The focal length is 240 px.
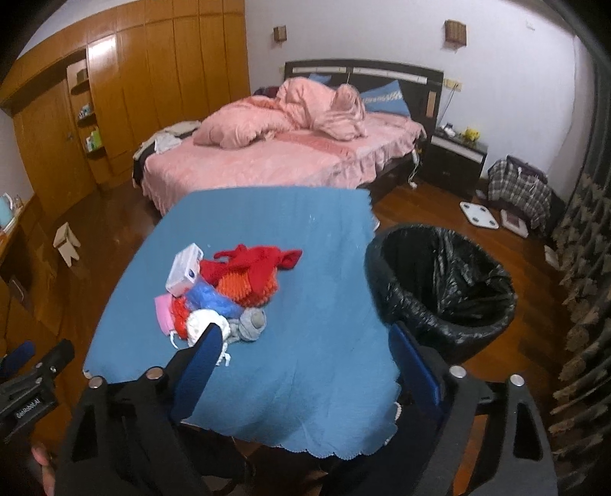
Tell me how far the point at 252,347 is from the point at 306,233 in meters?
0.28

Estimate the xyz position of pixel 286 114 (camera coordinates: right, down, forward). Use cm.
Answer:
(-11.9, -91.4, 126.3)

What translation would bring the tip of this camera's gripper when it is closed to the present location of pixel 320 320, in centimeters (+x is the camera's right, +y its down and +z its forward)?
(2.4, 6.1, 24.1)

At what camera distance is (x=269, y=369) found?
1.023 ft

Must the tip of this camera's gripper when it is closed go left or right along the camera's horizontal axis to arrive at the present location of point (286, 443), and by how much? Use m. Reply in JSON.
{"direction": "left", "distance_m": 0.026}

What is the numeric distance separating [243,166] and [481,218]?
5.536ft

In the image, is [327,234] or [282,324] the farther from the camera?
[327,234]

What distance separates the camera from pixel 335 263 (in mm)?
457

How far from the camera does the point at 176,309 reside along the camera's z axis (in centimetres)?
34.4

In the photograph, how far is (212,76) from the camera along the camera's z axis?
238.4 cm

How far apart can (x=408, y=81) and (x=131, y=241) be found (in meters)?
2.71

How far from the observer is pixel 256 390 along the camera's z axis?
0.29 m

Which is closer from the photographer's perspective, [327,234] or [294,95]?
[327,234]

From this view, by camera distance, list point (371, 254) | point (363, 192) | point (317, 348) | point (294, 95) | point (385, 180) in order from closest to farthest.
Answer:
1. point (317, 348)
2. point (371, 254)
3. point (363, 192)
4. point (294, 95)
5. point (385, 180)

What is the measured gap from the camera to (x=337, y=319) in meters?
0.37

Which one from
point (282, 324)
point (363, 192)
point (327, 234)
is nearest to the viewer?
point (282, 324)

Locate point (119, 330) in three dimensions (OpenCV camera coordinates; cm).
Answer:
(-37.4, 14.2, 34.4)

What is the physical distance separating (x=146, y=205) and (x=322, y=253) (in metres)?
1.99

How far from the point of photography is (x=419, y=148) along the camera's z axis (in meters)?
1.64

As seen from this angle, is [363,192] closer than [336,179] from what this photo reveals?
Yes

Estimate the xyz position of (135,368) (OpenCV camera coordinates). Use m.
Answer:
(-0.296, 0.188, 0.295)

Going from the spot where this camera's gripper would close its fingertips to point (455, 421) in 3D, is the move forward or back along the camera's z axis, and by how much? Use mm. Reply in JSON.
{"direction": "back", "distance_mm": 85}

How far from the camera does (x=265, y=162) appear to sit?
95.1cm

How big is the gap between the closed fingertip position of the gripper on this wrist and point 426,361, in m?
0.07

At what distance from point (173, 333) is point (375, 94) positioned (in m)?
2.32

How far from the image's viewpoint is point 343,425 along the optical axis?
0.814ft

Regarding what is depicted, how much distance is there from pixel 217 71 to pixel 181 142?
2141mm
